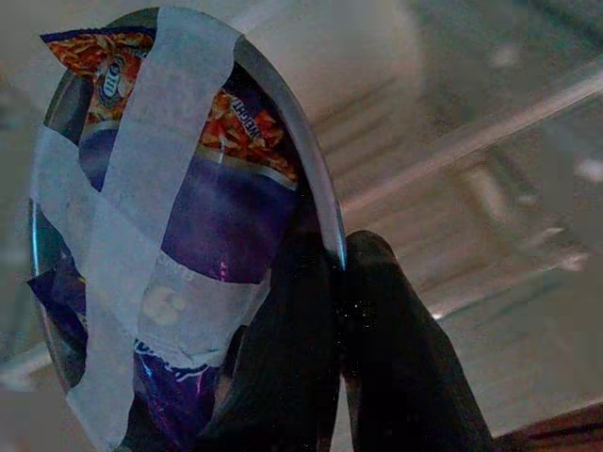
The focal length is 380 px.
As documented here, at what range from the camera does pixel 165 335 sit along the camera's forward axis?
0.114 m

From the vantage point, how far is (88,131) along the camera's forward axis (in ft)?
0.391

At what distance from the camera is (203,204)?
0.104 meters

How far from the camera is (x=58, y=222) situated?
0.132 metres

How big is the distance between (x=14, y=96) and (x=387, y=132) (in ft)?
1.001

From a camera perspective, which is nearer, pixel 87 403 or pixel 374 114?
pixel 87 403

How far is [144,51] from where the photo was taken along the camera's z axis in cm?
10.9

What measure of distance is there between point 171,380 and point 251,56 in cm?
9.5

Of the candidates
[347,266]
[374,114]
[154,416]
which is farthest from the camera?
[374,114]

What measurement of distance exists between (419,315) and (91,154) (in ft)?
0.353

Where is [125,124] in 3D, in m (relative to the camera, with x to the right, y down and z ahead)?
(-0.051, -0.028, 0.110)

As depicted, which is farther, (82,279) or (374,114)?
(374,114)

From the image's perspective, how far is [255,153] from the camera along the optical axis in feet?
0.331

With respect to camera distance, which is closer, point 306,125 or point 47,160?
point 306,125

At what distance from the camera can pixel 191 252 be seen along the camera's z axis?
10.6 centimetres

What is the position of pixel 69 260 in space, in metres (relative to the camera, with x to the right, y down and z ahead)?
(-0.082, 0.014, 0.135)

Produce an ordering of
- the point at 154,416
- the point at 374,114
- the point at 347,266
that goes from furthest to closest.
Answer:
the point at 374,114 → the point at 154,416 → the point at 347,266

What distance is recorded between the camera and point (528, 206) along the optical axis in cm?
27.5

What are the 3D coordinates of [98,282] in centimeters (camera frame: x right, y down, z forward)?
(-6.4, 1.9, 12.0)

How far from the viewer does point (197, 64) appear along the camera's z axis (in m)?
0.100

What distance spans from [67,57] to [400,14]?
0.912ft

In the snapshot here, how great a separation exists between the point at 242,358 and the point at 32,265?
0.156 m
